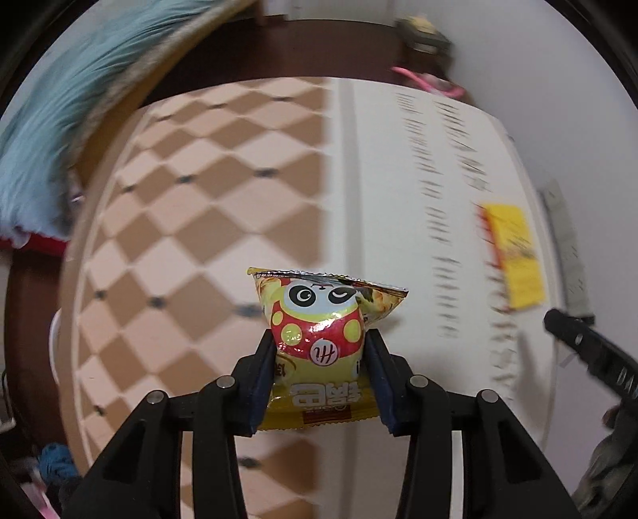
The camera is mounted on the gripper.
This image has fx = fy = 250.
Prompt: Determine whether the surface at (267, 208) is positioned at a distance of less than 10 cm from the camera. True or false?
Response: False.

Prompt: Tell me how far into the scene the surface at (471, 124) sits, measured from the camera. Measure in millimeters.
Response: 238 mm.

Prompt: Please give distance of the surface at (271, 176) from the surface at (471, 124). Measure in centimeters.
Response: 27.2 cm.

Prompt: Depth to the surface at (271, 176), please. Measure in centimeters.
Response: 20.3 cm.

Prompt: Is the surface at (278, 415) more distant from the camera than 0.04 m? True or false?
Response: True.

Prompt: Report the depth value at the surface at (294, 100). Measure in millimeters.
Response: 236 mm.

